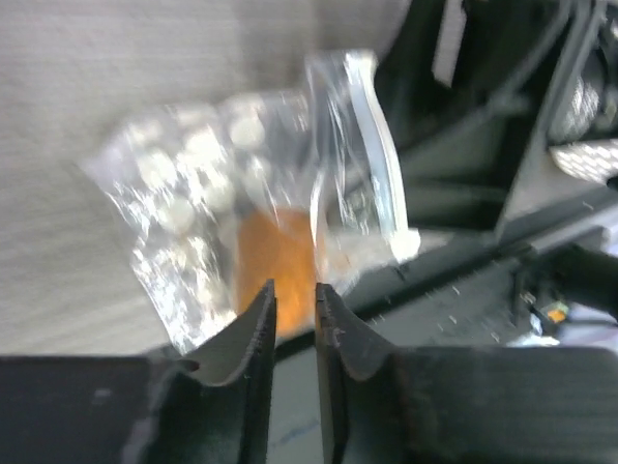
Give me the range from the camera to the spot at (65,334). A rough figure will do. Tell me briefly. About 0.19 m.
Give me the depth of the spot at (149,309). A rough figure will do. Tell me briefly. Around 0.21 m.
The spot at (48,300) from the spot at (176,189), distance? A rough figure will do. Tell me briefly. It comes to 0.08 m.
